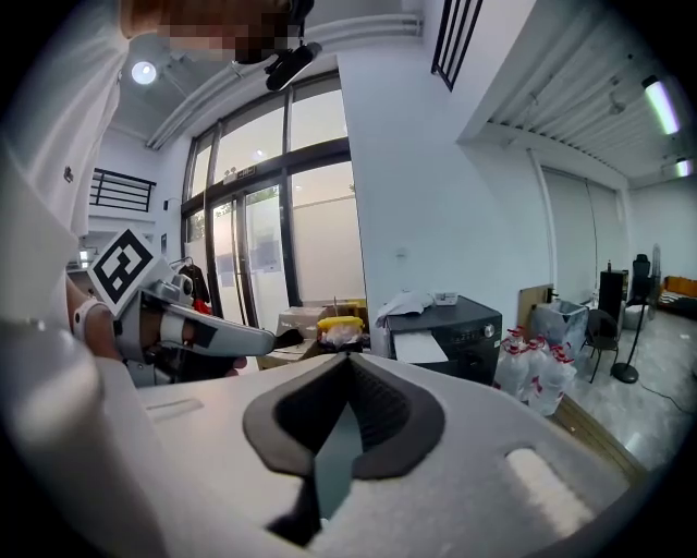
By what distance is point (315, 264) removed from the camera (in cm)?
201.9

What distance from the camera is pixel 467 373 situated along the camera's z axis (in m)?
0.639

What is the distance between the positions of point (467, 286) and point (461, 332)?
992 mm

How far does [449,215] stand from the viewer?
1375 millimetres

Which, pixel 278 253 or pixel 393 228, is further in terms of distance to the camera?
pixel 278 253

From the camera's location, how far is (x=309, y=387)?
0.070m

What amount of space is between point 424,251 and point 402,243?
0.713 ft

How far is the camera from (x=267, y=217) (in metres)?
2.070

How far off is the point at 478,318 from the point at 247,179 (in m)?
2.978

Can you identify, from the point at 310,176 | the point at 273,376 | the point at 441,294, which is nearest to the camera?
the point at 273,376

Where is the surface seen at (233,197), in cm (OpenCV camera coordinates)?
(-177.1, -119.3, 214.0)

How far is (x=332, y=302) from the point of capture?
2.011 metres

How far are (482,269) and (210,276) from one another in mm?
3756

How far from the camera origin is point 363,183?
1514 millimetres

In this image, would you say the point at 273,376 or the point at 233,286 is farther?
the point at 233,286

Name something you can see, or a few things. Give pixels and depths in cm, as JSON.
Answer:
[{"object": "white panel", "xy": [419, 348], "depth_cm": 60.0}, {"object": "dark grey washing machine", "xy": [449, 332], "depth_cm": 65.8}]

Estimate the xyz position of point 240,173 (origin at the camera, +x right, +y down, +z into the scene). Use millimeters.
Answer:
(-1624, -1525, 2016)

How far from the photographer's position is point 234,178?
2037mm
